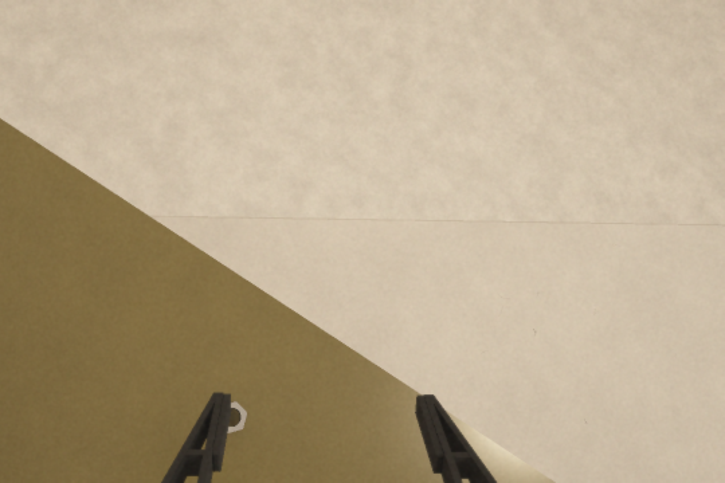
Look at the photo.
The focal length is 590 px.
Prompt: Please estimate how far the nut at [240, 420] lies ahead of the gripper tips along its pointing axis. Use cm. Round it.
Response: 22 cm

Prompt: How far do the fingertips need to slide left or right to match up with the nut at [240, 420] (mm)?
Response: 46 mm to the left

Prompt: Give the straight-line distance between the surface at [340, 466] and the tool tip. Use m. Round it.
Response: 0.30 m

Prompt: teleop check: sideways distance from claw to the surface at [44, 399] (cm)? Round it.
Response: 18 cm to the left

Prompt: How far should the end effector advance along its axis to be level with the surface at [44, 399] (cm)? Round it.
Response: 21 cm

